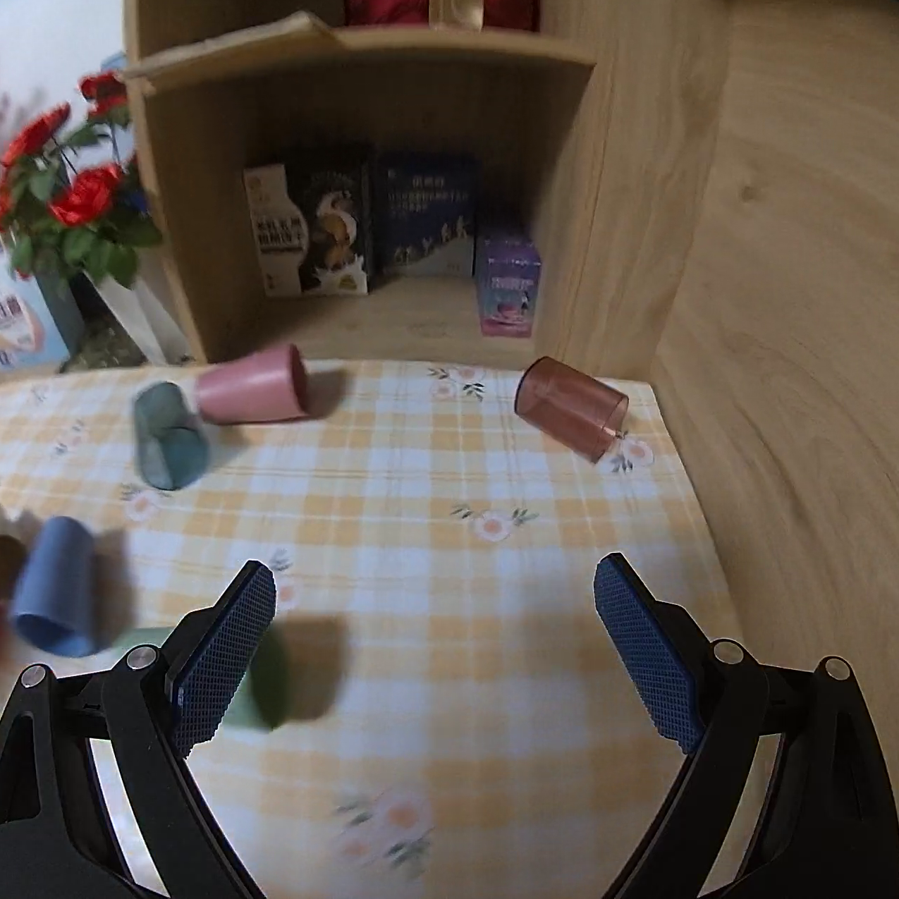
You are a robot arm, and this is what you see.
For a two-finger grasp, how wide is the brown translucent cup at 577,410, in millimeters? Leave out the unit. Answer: 68
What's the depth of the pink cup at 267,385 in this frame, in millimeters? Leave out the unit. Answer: 376
